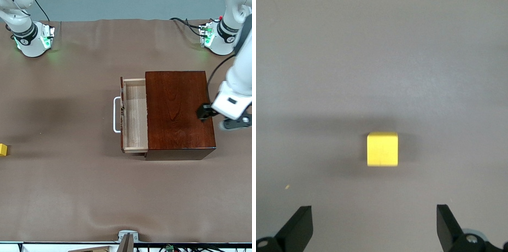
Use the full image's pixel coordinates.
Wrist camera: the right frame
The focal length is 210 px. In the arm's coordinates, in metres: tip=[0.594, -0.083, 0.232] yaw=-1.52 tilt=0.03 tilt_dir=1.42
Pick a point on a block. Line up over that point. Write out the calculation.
Block: pixel (382, 149)
Spot straight below the gripper: (384, 157)
Gap right in the picture ≈ -0.002 m
Gap up in the picture ≈ 0.013 m
Picture right, in the arm's axes = (cos(yaw), sin(yaw)) = (cos(-1.52), sin(-1.52)) = (0.051, -0.999)
Picture up, in the arm's axes = (-sin(yaw), cos(yaw)) = (0.999, 0.051)
Move = gap right × picture right + gap up × picture up = -0.002 × (0.051, -0.999) + 0.013 × (0.999, 0.051) = (0.013, 0.003) m
Target = tip + move = (0.594, -0.083) + (0.013, 0.003) = (0.607, -0.080) m
Distance to move = √(0.013² + 0.003²) = 0.013 m
Lined up already (within 0.02 m)? 0.013 < 0.02, so yes
